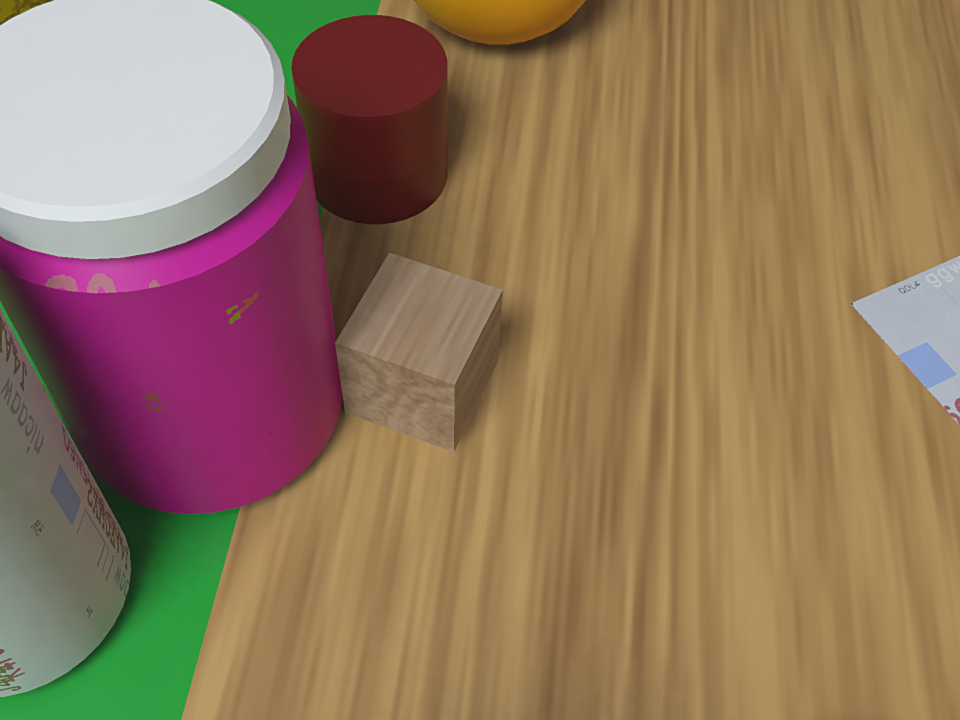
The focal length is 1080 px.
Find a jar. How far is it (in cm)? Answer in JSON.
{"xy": [166, 248], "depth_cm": 22.1}
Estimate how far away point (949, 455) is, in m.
0.324
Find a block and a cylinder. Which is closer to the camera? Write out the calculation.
Block: at (420, 350), depth ≈ 29.7 cm
Cylinder: at (374, 116), depth ≈ 33.3 cm
Depths: 29.7 < 33.3
Closer to the camera: block
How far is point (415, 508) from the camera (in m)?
0.309
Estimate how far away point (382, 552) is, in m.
0.301
